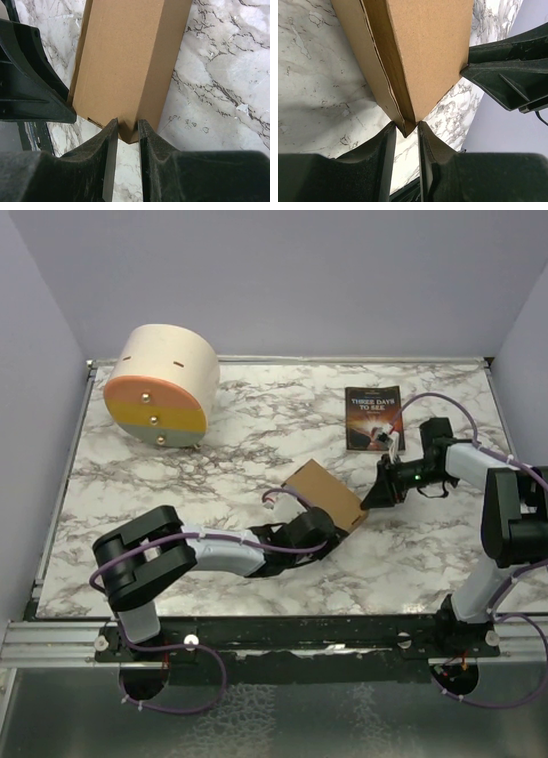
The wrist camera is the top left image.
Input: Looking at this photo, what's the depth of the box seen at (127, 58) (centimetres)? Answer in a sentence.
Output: The box seen at (127, 58) lies at roughly 14.8 centimetres from the camera.
